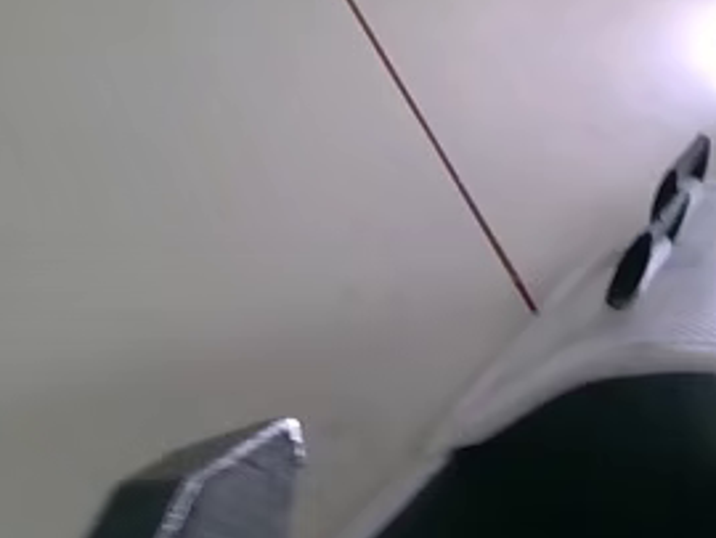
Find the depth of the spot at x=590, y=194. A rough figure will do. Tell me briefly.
Depth: 29 centimetres.
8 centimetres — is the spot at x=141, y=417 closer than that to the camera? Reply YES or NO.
NO
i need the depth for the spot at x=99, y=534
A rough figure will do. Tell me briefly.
7 centimetres, roughly.
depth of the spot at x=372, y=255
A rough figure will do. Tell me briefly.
It's roughly 24 centimetres from the lens.
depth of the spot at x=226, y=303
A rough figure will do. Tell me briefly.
Somewhere near 21 centimetres.
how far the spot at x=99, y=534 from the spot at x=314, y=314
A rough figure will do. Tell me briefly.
Around 15 centimetres.
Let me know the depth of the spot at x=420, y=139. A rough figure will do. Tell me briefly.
Around 27 centimetres.
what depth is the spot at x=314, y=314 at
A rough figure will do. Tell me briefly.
Maybe 22 centimetres.
